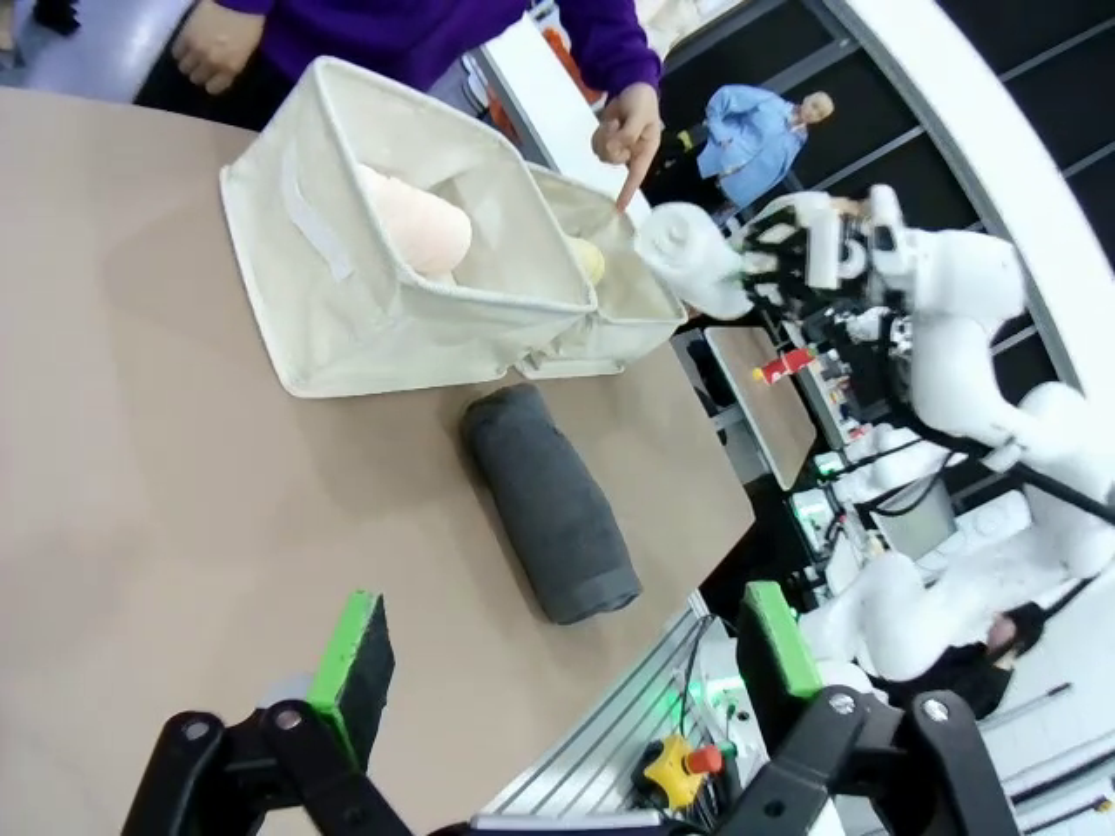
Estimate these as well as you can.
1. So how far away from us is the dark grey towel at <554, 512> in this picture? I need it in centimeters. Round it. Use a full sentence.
The camera sees the dark grey towel at <554, 512> at a depth of 51cm.
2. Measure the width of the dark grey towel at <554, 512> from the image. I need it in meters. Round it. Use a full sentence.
The width across the dark grey towel at <554, 512> works out to 0.08m.
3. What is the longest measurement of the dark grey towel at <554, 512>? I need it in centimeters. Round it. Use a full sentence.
The actual length of the dark grey towel at <554, 512> is close to 20cm.
